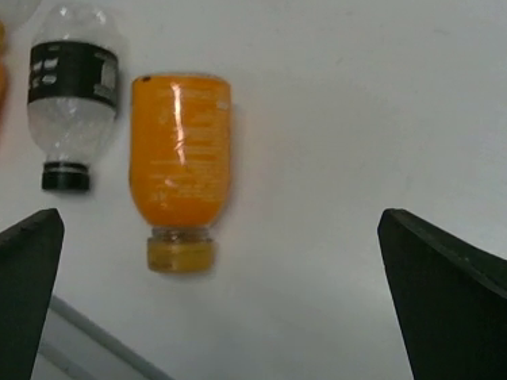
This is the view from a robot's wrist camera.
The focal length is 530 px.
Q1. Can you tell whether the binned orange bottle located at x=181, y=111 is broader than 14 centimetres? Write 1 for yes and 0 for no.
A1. 0

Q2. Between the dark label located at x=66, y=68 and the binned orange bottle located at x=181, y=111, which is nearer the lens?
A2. The binned orange bottle

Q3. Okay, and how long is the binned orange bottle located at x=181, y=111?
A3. 11.5 centimetres

